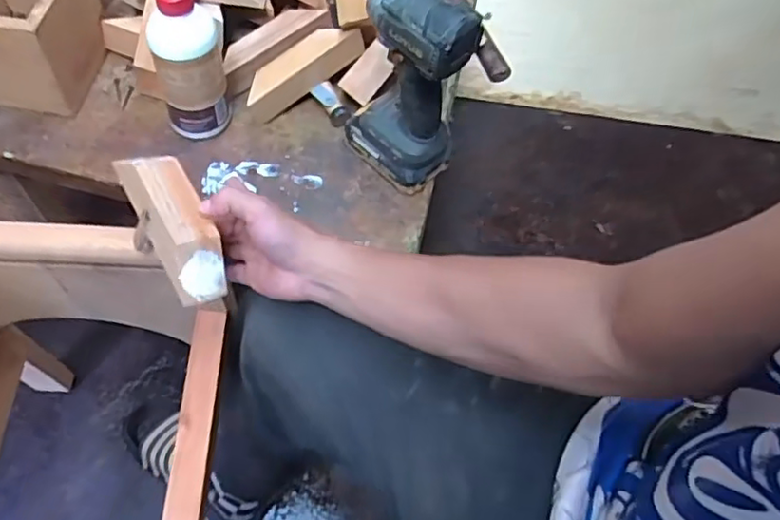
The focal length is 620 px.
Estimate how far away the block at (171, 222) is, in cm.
52.5
